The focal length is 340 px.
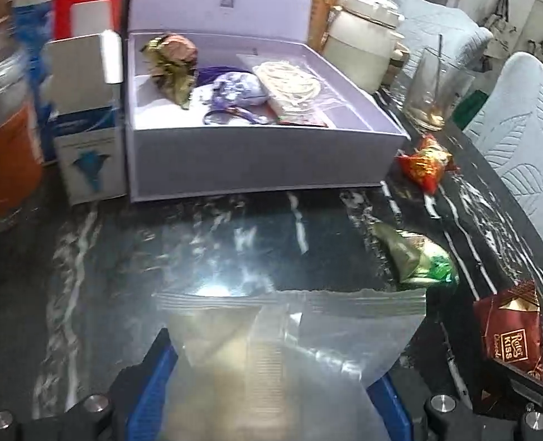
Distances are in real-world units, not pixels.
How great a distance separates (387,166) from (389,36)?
22.4cm

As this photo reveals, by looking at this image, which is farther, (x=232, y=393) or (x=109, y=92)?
(x=109, y=92)

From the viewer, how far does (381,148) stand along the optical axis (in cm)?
27.9

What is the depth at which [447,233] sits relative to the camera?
11.61 inches

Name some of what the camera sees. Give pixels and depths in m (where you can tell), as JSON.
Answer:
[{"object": "small blue-white carton", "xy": [89, 137], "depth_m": 0.183}, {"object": "glass", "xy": [435, 92]}, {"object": "white pot", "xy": [365, 36], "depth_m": 0.390}, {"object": "black marble table", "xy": [134, 259], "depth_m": 0.196}, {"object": "clear zip bag", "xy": [312, 360]}, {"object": "open lavender box", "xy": [256, 164], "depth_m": 0.245}]

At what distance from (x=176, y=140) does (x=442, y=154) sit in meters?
0.28

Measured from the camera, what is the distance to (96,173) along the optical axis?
0.20 m

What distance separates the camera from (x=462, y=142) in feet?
1.59

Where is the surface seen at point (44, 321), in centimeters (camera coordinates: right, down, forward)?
(-12.4, 5.3, 15.2)

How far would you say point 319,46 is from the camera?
0.43m

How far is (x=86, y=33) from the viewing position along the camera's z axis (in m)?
0.22

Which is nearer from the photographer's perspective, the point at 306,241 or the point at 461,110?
the point at 306,241

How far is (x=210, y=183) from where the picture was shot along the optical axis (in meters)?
0.24

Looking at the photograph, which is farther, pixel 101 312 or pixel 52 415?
pixel 101 312

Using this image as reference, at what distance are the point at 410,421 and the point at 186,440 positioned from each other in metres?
0.07

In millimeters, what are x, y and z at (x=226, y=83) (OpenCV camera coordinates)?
(-43, -135, 317)

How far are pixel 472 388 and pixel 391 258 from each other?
4.57 inches

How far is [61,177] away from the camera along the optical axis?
0.23 metres
